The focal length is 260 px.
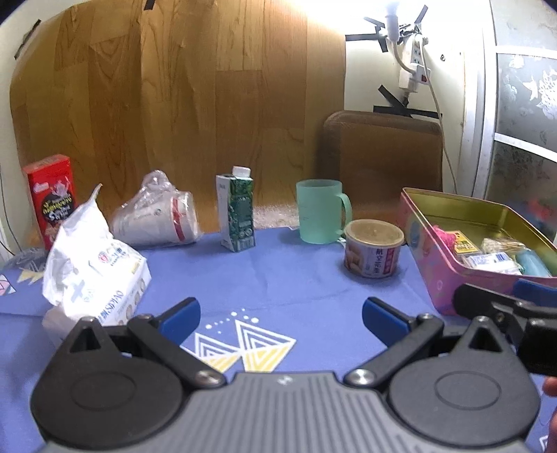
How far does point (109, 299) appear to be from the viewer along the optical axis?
20.7 cm

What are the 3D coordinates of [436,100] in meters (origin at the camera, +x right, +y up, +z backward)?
(0.320, 0.288, -0.425)

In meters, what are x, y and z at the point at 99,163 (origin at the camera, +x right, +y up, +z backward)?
(-0.378, 0.148, -0.410)

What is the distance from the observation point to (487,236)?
1.453ft

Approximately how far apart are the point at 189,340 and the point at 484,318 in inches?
9.78

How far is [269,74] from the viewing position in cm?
42.5

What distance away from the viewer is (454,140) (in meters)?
0.594

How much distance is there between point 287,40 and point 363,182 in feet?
1.118

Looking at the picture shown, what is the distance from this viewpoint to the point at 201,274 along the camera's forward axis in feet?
1.130

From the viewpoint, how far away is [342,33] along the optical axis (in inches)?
16.13

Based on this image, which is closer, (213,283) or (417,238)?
(213,283)

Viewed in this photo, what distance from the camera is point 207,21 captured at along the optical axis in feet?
1.123

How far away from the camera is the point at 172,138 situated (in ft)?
1.430

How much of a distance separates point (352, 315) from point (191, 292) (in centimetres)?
19.7

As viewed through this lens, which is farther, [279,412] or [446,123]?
[446,123]

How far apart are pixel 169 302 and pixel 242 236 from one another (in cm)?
16.3

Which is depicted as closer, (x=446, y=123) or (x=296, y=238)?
(x=296, y=238)

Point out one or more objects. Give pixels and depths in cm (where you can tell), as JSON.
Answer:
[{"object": "white soft tissue pack", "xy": [94, 268], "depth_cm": 22.2}, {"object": "green carton", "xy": [237, 209], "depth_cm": 38.6}, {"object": "green mug", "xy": [320, 211], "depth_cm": 41.1}, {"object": "peanut can", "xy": [373, 249], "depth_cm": 31.7}, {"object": "pink cloth", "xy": [444, 239]}, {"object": "tin", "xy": [428, 275], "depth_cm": 30.9}]
